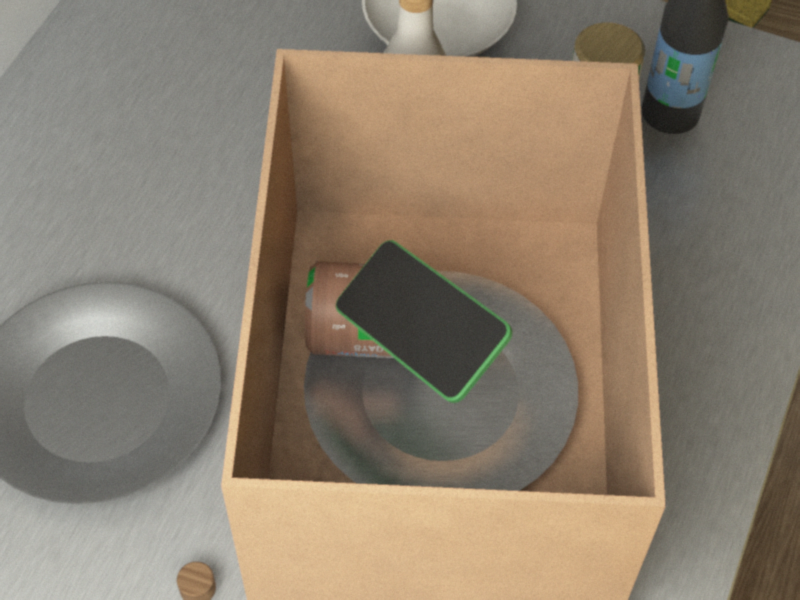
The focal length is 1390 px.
Given pixel column 539, row 183 and pixel column 770, row 474, return the one closer to the camera.
pixel column 539, row 183
depth from camera for the cylinder located at column 196, row 581
approx. 111 cm
The cylinder located at column 196, row 581 to the phone located at column 424, row 320, how far?
approx. 28 cm
I'd like to know which is nearer the camera: pixel column 348, row 197 or pixel column 208, row 589.
pixel column 208, row 589
Say the depth of the plate located at column 102, row 391.
approx. 123 cm
Find the depth of the phone located at column 424, row 320.
approx. 111 cm
